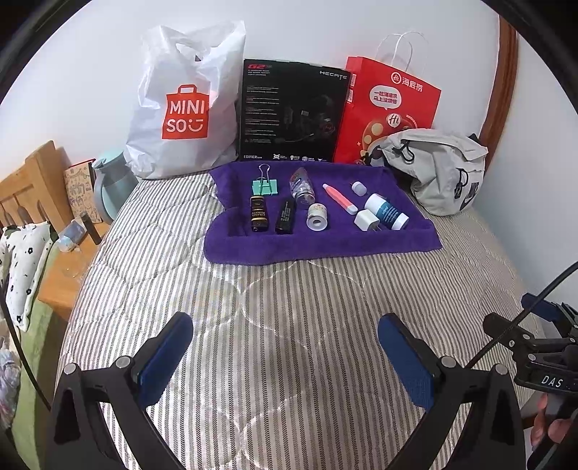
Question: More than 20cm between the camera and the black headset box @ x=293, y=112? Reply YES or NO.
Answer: YES.

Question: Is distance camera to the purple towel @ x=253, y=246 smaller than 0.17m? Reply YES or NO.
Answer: NO.

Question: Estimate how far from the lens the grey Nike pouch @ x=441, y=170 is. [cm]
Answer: 34.3cm.

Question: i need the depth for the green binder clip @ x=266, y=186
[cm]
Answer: 36.8cm.

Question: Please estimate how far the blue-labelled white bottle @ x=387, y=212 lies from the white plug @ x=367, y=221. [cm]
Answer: 4.8cm.

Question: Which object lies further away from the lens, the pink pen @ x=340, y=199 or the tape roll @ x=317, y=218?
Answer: The pink pen.

